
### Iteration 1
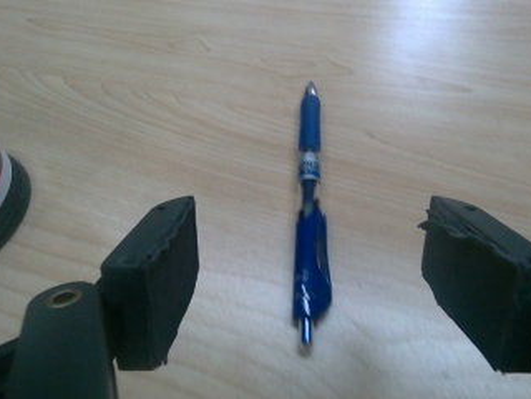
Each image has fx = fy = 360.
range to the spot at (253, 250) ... 17 centimetres.
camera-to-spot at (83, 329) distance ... 6 centimetres.

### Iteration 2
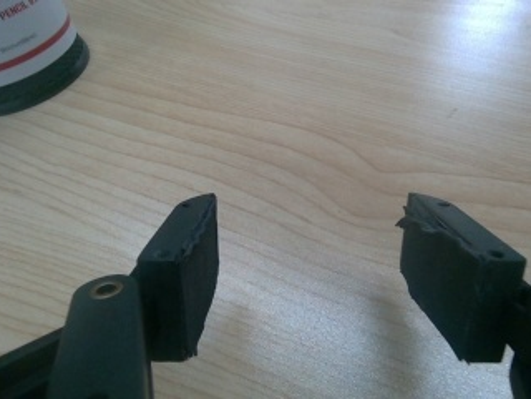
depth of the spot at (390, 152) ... 16 centimetres.
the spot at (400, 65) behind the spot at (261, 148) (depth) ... 3 centimetres.
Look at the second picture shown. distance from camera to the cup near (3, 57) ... 18 centimetres.
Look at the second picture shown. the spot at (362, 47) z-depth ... 20 centimetres.
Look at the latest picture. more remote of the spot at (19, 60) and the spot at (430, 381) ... The spot at (19, 60).
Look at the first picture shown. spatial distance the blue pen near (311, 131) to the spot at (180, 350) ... 12 centimetres.
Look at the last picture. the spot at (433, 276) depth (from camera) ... 8 centimetres.
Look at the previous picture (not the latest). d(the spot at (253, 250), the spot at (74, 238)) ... 9 centimetres.
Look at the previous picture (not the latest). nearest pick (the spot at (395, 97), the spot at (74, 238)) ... The spot at (74, 238).
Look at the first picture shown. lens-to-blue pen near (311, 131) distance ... 19 centimetres.
